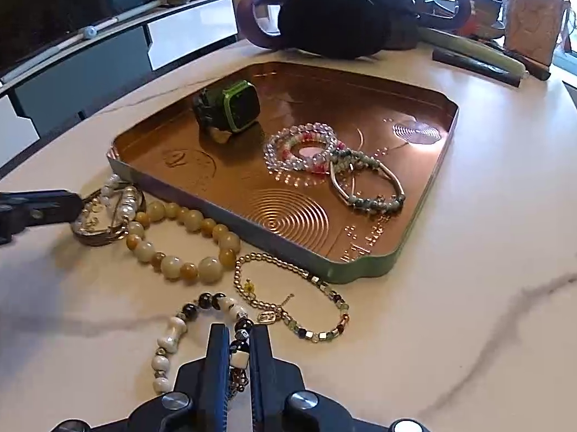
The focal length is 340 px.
(1) the green watch how wide
(A) 11 cm (B) 6 cm
Solution: (B)
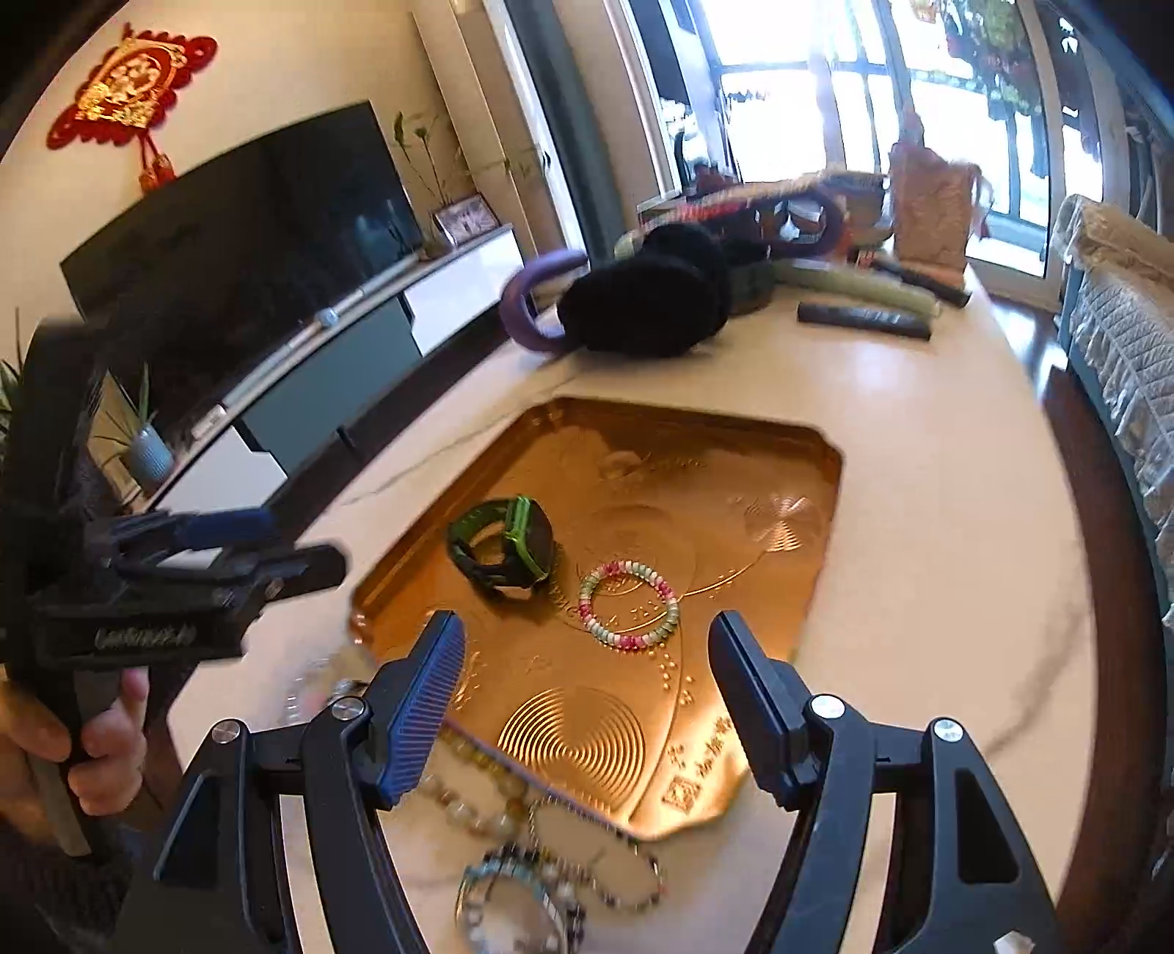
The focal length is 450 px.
(2) the green-and-black watch how wide
(A) 7 cm (B) 4 cm (C) 11 cm (D) 18 cm
Solution: (A)
